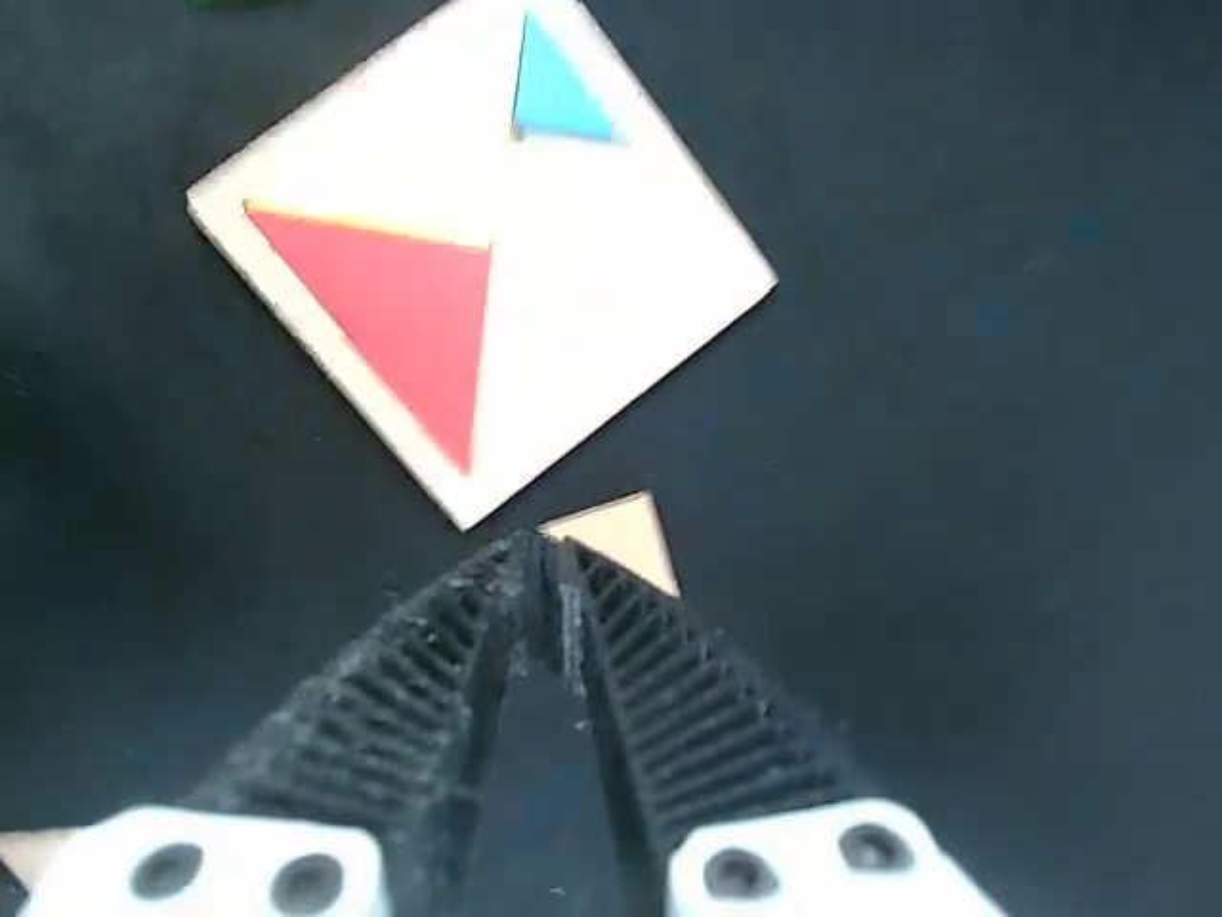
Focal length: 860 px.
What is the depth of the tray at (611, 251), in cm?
24.3
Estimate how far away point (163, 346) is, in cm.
24.3
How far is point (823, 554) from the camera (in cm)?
28.8
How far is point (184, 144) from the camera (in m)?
0.240
